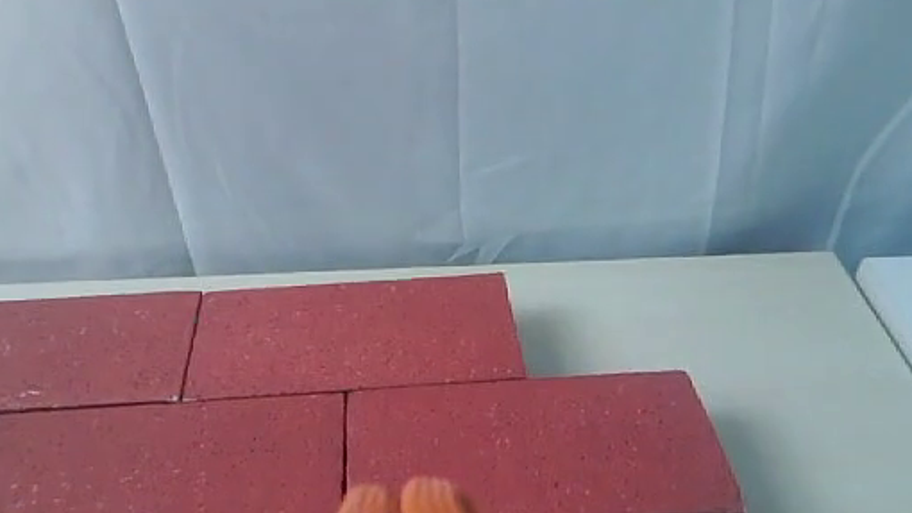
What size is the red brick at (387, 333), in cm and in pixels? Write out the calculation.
Actual size ≈ 23.1 cm
Endpoints: (196, 346), (513, 326)
Apparent size = √((513 - 196)² + (346 - 326)²) = 318 px
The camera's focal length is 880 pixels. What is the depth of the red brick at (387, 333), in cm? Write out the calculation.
Distance from the camera = focal length × actual size / apparent size = 880 × 23.1 / 318 = 63.9 cm
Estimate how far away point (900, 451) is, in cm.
60.3
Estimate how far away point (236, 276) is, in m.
0.81
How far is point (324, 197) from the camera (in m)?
0.76
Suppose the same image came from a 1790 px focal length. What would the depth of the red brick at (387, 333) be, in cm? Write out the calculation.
Distance from the camera = focal length × actual size / apparent size = 1790 × 23.1 / 318 = 130.0 cm
